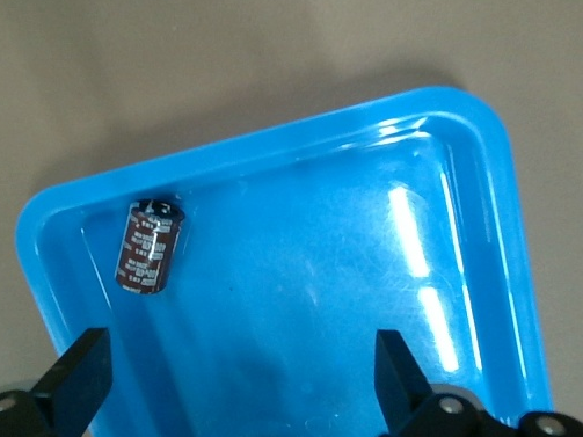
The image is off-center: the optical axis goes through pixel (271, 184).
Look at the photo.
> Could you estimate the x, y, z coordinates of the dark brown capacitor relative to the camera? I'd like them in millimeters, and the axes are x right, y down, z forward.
(-64, 33, 238)
